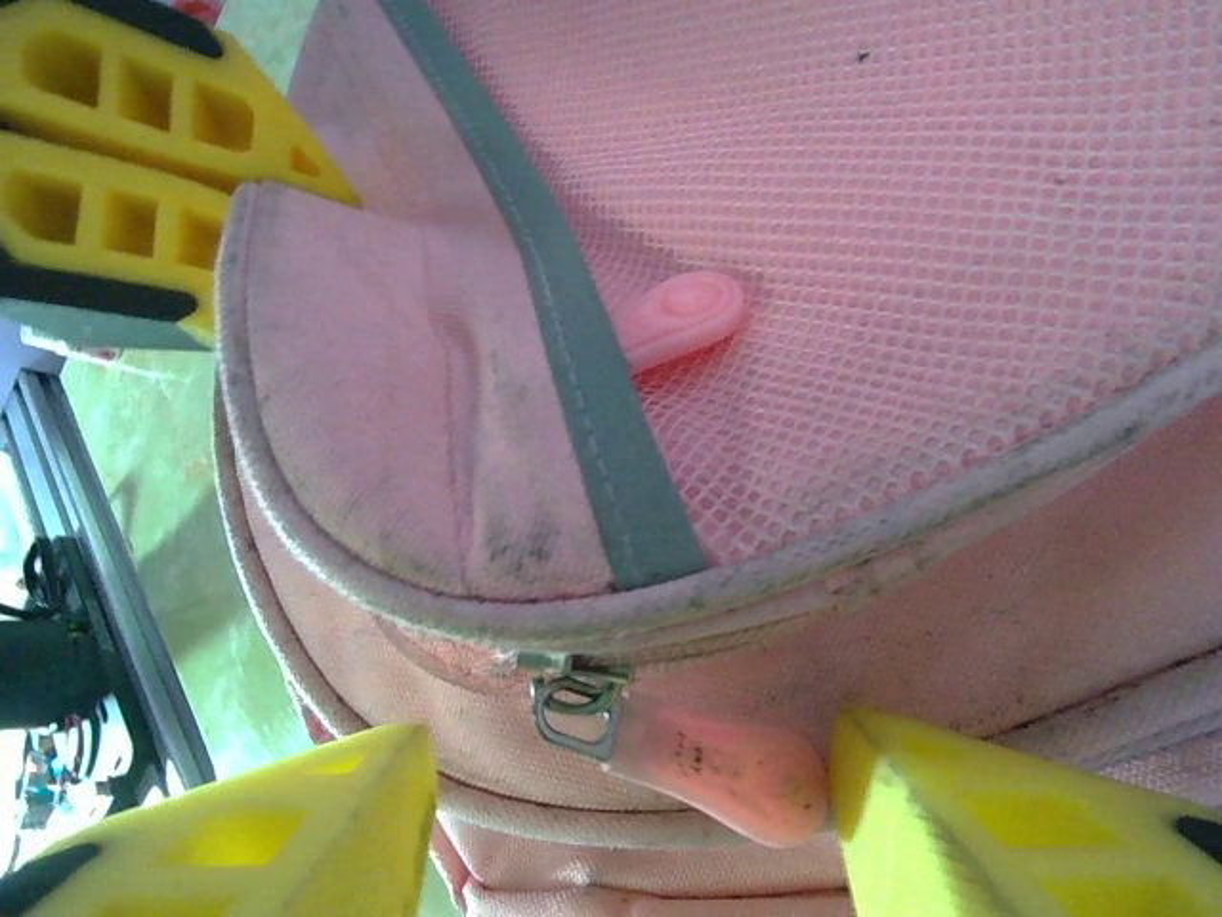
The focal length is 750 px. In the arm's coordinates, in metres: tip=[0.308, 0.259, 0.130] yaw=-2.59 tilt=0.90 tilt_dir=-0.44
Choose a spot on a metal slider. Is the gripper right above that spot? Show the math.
Metal slider: at (569, 705)
Spot straight below the gripper: (630, 751)
Offset right in the image: about 0.000 m
Offset up in the image: about 0.006 m
Image right, in the arm's axes = (cos(yaw), sin(yaw)) = (cos(-2.59), sin(-2.59)) = (-0.852, -0.524)
Image up, in the arm's axes = (-sin(yaw), cos(yaw)) = (0.524, -0.852)
Move = offset right * image right + offset up * image up = 0.000 * (-0.852, -0.524) + 0.006 * (0.524, -0.852) = (0.003, -0.005) m
Target = tip + move = (0.308, 0.259) + (0.003, -0.005) = (0.311, 0.254) m
Distance to move = sqrt(0.003^2 + (-0.005)^2) = 0.006 m
Lined up (within 0.02 m)? 0.006 < 0.02, so yes
